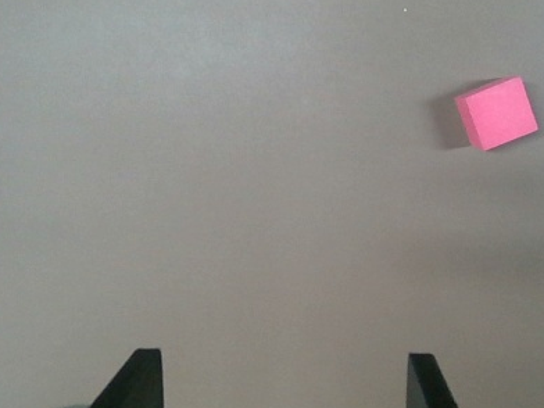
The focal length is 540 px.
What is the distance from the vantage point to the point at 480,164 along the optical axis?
599mm

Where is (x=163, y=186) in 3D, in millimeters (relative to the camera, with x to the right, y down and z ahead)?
(-130, -21, 663)

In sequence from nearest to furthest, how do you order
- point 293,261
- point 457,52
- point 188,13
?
point 457,52 < point 188,13 < point 293,261

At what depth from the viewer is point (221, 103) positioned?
24.84 inches

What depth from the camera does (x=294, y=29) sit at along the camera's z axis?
1.972 ft

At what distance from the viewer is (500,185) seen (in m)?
0.600

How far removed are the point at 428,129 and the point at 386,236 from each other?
134 millimetres

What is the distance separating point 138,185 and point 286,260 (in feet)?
0.662

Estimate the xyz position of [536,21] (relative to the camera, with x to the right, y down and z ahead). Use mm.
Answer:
(289, -200, 558)

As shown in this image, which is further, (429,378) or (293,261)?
(293,261)

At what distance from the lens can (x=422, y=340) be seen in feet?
2.139

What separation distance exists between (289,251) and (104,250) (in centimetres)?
23.2

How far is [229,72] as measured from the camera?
0.622 metres

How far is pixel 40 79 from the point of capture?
2.163 feet

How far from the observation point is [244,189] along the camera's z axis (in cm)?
64.8

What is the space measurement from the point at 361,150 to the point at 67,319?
43.5 cm

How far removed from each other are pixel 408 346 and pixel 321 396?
13.0cm

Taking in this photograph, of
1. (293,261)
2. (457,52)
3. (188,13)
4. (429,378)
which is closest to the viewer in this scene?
(429,378)

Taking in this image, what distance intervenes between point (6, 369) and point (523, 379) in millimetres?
670

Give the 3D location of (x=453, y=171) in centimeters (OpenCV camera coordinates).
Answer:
(20.9, -3.8, 60.5)

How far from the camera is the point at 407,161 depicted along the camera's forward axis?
0.611 meters

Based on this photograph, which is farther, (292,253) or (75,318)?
(75,318)
